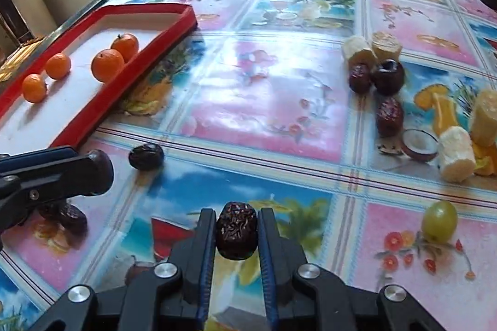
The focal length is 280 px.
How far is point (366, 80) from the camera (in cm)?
19.0
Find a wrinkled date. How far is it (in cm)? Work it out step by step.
Position in the image: (236, 230)
Edges: (236, 201), (236, 260)
Size in the image = 260 − 201 = 59 px
Physical size ≈ 2.5 cm
Depth = focal length × physical size / size in the image = 280 × 2.5 / 59 = 11.9 cm
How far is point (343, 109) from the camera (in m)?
0.196
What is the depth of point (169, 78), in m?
0.255
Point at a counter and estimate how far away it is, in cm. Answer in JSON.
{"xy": [284, 101], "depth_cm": 21.0}
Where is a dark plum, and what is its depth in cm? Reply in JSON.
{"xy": [388, 76], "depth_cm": 18.2}
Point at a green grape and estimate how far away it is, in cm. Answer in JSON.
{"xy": [439, 221], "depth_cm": 11.8}
